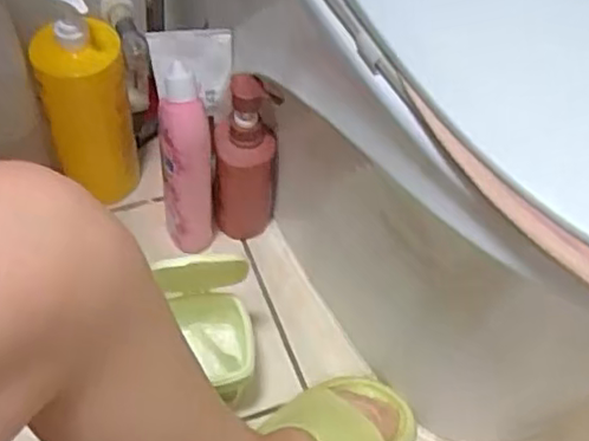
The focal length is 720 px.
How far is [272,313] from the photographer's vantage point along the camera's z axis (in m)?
0.836

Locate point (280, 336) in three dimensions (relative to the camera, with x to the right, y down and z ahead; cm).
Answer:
(-1.6, 13.0, 82.5)

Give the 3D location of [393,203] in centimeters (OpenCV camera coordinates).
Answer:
(10.6, -1.8, 78.8)

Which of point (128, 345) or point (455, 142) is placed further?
point (455, 142)

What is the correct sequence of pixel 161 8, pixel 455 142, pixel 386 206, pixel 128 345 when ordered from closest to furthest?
pixel 128 345, pixel 455 142, pixel 386 206, pixel 161 8

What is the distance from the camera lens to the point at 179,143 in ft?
2.367

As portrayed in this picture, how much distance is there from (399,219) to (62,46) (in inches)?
15.84

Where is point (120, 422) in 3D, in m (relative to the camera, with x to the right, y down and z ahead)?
(-0.097, 0.112, 0.402)

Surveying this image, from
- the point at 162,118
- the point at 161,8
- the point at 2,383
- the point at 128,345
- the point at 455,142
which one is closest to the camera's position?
the point at 2,383

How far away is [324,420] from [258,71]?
34.9 centimetres

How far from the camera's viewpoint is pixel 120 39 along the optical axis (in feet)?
2.564

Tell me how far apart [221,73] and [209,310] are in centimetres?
30.0

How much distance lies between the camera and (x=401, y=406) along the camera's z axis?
752 millimetres

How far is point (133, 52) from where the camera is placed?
0.805 metres

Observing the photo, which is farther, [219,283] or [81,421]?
[219,283]

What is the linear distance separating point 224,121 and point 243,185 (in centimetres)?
8.0

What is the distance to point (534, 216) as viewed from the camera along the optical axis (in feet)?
1.332

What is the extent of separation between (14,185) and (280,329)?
53.9 centimetres

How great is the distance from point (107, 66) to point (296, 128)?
0.211 meters

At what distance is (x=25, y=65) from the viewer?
734mm

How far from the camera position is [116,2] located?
83.9 cm

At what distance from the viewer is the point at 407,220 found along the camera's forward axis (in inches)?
31.27

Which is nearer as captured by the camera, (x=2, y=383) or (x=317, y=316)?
(x=2, y=383)
